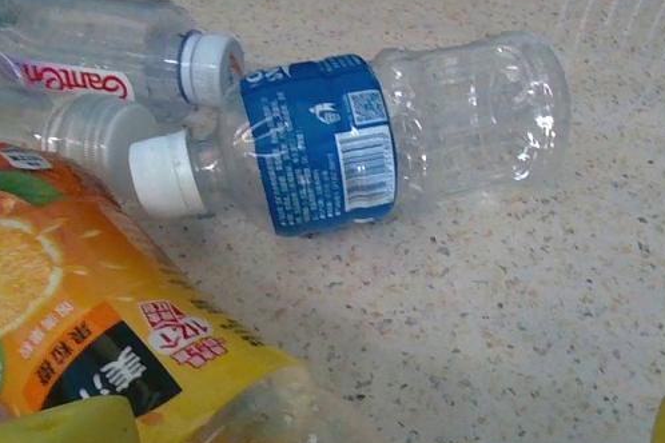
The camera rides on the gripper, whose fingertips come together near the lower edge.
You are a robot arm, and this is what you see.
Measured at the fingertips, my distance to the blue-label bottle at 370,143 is 0.106 m.
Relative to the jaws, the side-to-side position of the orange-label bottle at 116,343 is 0.064 m left.
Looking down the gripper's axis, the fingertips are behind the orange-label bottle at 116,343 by 0.028 m.
